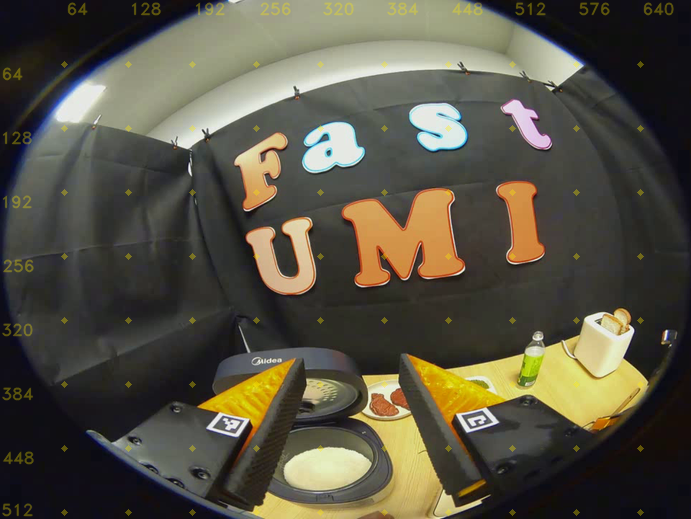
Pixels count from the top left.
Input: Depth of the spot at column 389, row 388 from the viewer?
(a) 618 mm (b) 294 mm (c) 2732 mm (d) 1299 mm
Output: a
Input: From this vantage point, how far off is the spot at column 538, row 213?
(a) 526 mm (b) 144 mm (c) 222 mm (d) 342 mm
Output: a
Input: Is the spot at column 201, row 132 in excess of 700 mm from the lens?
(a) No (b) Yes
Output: b
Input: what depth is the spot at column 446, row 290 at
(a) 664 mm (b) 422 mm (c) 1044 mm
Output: a
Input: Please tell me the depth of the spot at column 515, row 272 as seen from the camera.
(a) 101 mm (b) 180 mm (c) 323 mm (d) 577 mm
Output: d
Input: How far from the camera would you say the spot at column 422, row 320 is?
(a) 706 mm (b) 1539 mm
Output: a
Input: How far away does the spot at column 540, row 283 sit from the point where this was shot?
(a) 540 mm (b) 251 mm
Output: a
